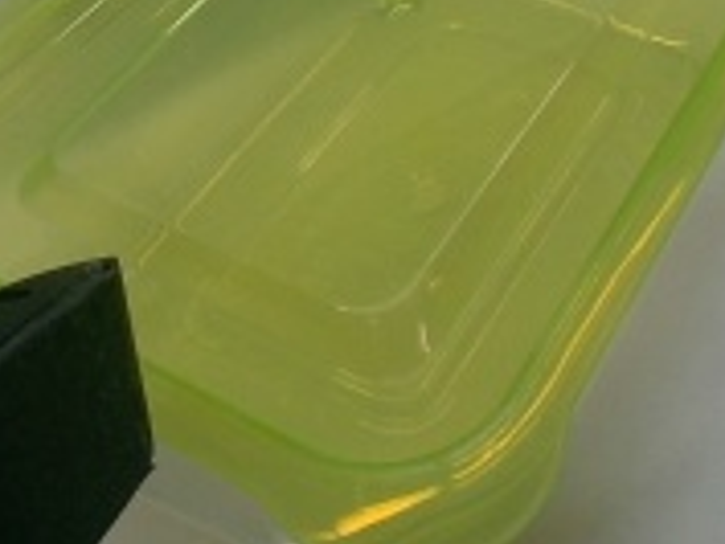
Input: Does the gap between the lens and point <628, 541> exceed 9 centimetres? Reply YES or NO.
Output: YES
Input: What is the Euclidean distance between point <681, 386> and point <223, 415>, in centimetres?
Output: 7.8 centimetres
Input: quick check: point <223, 415> or point <30, 128> closer to cam?
Output: point <223, 415>
